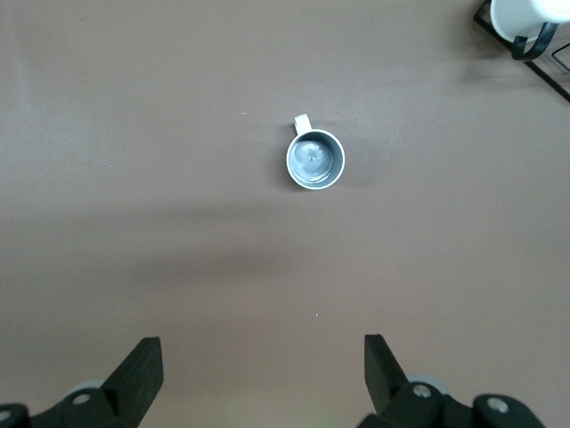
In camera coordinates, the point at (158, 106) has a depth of 0.576 m.
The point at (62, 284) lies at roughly 0.635 m from the camera.
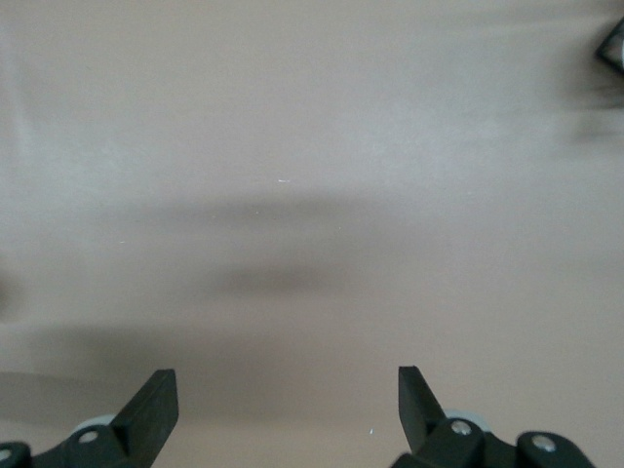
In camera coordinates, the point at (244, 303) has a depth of 0.533 m.
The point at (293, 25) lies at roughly 0.461 m from the camera.
